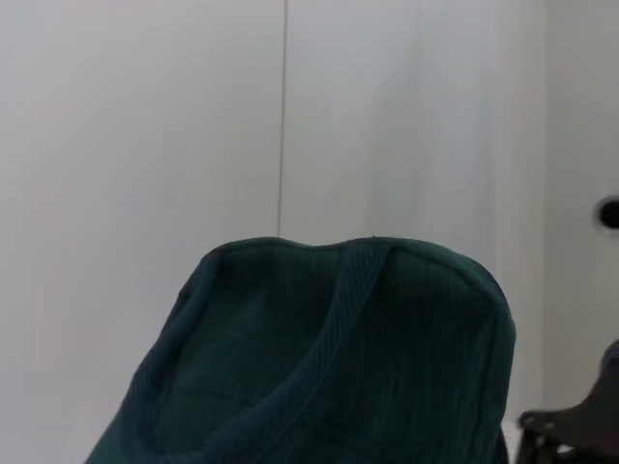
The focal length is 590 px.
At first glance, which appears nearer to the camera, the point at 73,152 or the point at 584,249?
the point at 73,152

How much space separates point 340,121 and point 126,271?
1.295 ft

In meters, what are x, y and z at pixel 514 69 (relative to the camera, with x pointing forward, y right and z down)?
(1.376, 0.487, -0.384)

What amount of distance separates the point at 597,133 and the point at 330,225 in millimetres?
1032

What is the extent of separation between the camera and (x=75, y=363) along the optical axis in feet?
1.62

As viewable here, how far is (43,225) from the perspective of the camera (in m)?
0.47

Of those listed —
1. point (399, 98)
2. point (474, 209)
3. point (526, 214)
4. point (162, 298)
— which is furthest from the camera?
point (526, 214)

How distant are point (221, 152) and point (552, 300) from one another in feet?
3.89

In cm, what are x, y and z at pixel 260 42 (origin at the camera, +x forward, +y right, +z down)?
(68.3, -4.9, -22.3)

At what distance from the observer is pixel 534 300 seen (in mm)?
1463

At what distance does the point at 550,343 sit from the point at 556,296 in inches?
4.81

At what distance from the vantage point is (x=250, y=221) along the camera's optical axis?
0.66m

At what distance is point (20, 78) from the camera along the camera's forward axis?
46.2 cm

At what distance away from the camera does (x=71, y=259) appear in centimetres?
49.2

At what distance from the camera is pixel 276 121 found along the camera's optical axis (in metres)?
0.70

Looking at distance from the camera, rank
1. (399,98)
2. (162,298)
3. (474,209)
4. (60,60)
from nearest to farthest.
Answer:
(60,60), (162,298), (399,98), (474,209)

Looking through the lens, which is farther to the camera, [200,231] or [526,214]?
[526,214]

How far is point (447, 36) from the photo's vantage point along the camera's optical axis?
108.7 centimetres

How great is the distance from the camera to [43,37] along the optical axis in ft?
1.57

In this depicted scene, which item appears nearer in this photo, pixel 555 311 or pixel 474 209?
pixel 474 209

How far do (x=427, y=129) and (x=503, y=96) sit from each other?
399mm

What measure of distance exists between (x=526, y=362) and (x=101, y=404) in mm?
1152

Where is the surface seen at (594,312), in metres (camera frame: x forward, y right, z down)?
(1.463, 0.715, 0.192)
